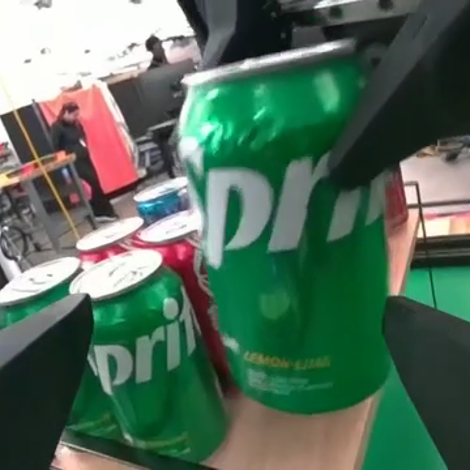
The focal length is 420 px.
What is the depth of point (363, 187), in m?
0.116
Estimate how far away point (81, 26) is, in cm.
498.9
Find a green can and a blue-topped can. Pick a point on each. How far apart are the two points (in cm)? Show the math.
Green can: pixel (294, 233), depth ≈ 11.7 cm
Blue-topped can: pixel (161, 201), depth ≈ 33.4 cm
Difference in the image plane ≈ 6.3 cm
Depth difference = 33.4 - 11.7 = 21.7 cm
Straight-line distance = sqrt(difference in the image plane^2 + depth difference^2) = sqrt(6.3^2 + 21.7^2) = 22.6 cm
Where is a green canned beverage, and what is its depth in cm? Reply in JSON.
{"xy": [35, 289], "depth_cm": 24.5}
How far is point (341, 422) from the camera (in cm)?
24.4
